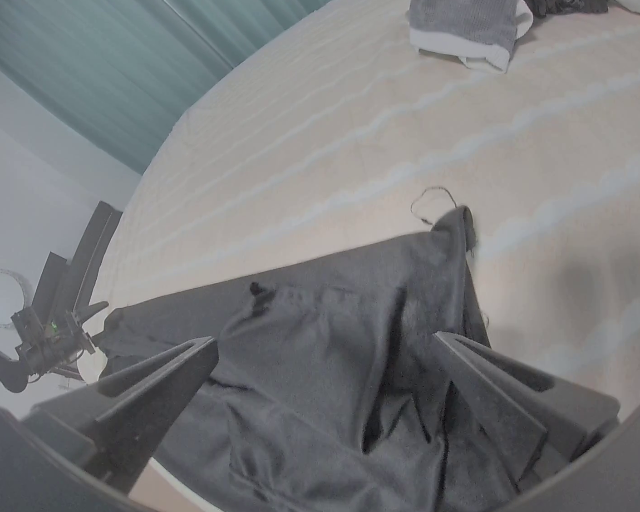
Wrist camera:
(1) How far does the camera sit from pixel column 502, row 69? Answer in a sentence.
Solution: The camera is 14.3 cm from pixel column 502, row 69.
(2) What's the z-distance of pixel column 469, row 312 from the camera? Answer in a sentence.
Solution: That's 11.4 cm.
(3) For the log: distance between pixel column 293, row 288 and pixel column 438, row 54? Tell me briefly.
Solution: Approximately 30.6 cm.
(4) Q: distance between pixel column 502, row 69 and pixel column 469, row 312? Tell me briefly.
Solution: About 22.5 cm.
(5) What is the distance between the camera and pixel column 438, row 54? Answer in a sentence.
Solution: The camera is 19.8 cm from pixel column 438, row 54.
(6) Are the camera and pixel column 303, row 259 separated by more than 40 cm?
Solution: no
(7) Estimate how far from the lens pixel column 293, row 288 is. Tell me briefly.
Solution: 18.7 cm or so.
